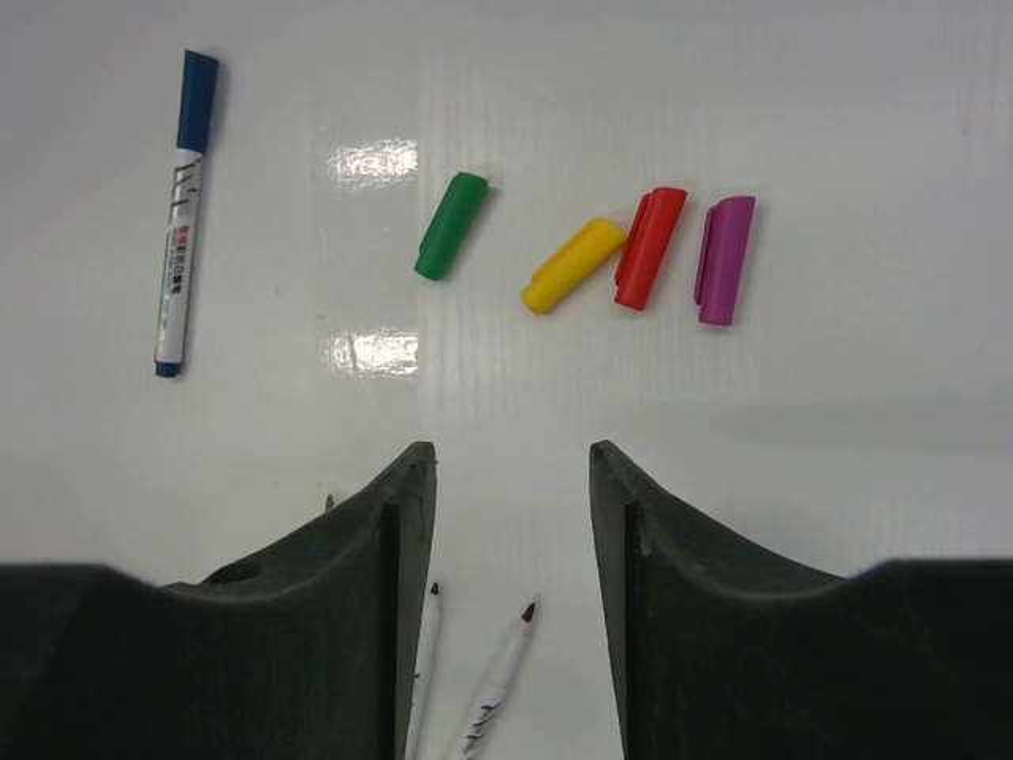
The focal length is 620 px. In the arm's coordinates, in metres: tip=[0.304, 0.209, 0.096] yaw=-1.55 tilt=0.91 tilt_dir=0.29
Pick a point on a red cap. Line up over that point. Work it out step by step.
Red cap: at (662, 205)
Where the gripper would land: (588, 425)
Gap right in the picture ≈ 0.029 m
Gap up in the picture ≈ 0.074 m
Picture right, in the arm's axes = (cos(yaw), sin(yaw)) = (cos(-1.55), sin(-1.55)) = (0.021, -1.000)
Picture up, in the arm's axes = (-sin(yaw), cos(yaw)) = (1.000, 0.021)
Move = gap right * picture right + gap up * picture up = 0.029 * (0.021, -1.000) + 0.074 * (1.000, 0.021) = (0.075, -0.027) m
New position = tip + move = (0.304, 0.209) + (0.075, -0.027) = (0.379, 0.182) m
Distance to move = sqrt(0.075^2 + (-0.027)^2) = 0.080 m
Lined up already (within 0.02 m)? 0.080 >= 0.02, so no
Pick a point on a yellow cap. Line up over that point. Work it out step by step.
Yellow cap: at (599, 238)
Where the gripper would land: (588, 425)
Gap right in the picture ≈ 0.006 m
Gap up in the picture ≈ 0.065 m
Picture right, in the arm's axes = (cos(yaw), sin(yaw)) = (cos(-1.55), sin(-1.55)) = (0.021, -1.000)
Picture up, in the arm's axes = (-sin(yaw), cos(yaw)) = (1.000, 0.021)
Move = gap right * picture right + gap up * picture up = 0.006 * (0.021, -1.000) + 0.065 * (1.000, 0.021) = (0.065, -0.005) m
New position = tip + move = (0.304, 0.209) + (0.065, -0.005) = (0.369, 0.204) m
Distance to move = sqrt(0.065^2 + (-0.005)^2) = 0.065 m
Lined up already (within 0.02 m)? 0.065 >= 0.02, so no
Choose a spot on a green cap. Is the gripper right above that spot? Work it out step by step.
Green cap: at (455, 214)
Where the gripper would land: (588, 425)
Gap right in the picture ≈ -0.046 m
Gap up in the picture ≈ 0.078 m
Picture right, in the arm's axes = (cos(yaw), sin(yaw)) = (cos(-1.55), sin(-1.55)) = (0.021, -1.000)
Picture up, in the arm's axes = (-sin(yaw), cos(yaw)) = (1.000, 0.021)
Move = gap right * picture right + gap up * picture up = -0.046 * (0.021, -1.000) + 0.078 * (1.000, 0.021) = (0.077, 0.048) m
New position = tip + move = (0.304, 0.209) + (0.077, 0.048) = (0.381, 0.257) m
Distance to move = sqrt(0.077^2 + 0.048^2) = 0.091 m
Lined up (within 0.02 m)? 0.091 >= 0.02, so no
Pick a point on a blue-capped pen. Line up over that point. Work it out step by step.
Blue-capped pen: at (198, 67)
Where the gripper would land: (588, 425)
Gap right in the picture ≈ -0.161 m
Gap up in the picture ≈ 0.148 m
Picture right, in the arm's axes = (cos(yaw), sin(yaw)) = (cos(-1.55), sin(-1.55)) = (0.021, -1.000)
Picture up, in the arm's axes = (-sin(yaw), cos(yaw)) = (1.000, 0.021)
Move = gap right * picture right + gap up * picture up = -0.161 * (0.021, -1.000) + 0.148 * (1.000, 0.021) = (0.145, 0.164) m
New position = tip + move = (0.304, 0.209) + (0.145, 0.164) = (0.449, 0.373) m
Distance to move = sqrt(0.145^2 + 0.164^2) = 0.219 m
Lined up already (within 0.02 m)? 0.219 >= 0.02, so no
